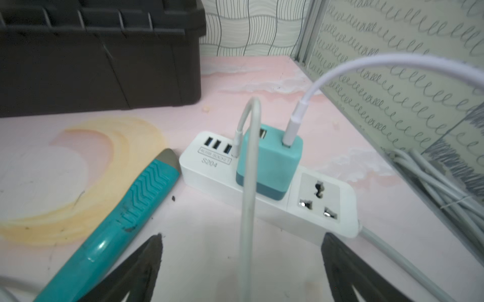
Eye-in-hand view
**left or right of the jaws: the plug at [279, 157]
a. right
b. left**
a

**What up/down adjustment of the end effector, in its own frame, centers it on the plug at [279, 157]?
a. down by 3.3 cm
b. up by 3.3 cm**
b

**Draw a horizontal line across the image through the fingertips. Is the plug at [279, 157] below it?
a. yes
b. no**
b

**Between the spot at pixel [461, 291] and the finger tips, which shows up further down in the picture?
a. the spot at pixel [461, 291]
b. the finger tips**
a

